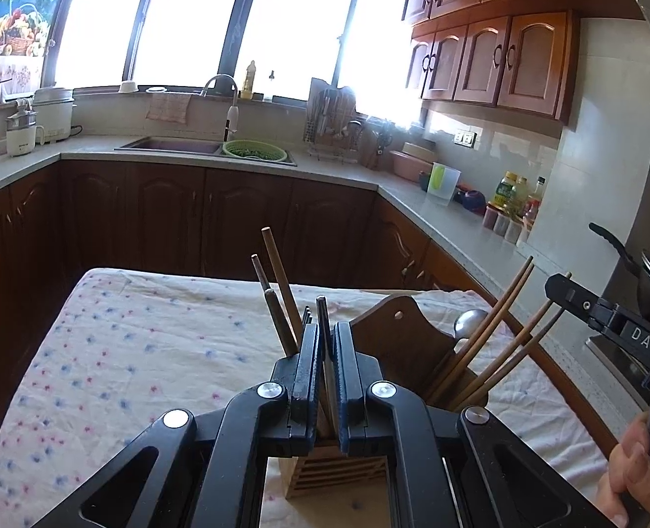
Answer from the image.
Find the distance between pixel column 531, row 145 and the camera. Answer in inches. about 39.9 inches
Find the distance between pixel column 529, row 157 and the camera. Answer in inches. about 40.4 inches
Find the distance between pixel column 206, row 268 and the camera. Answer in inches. about 49.8 inches
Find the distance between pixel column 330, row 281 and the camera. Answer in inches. about 56.1 inches
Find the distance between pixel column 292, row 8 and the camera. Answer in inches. about 53.3 inches
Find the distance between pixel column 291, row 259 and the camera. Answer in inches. about 52.4 inches
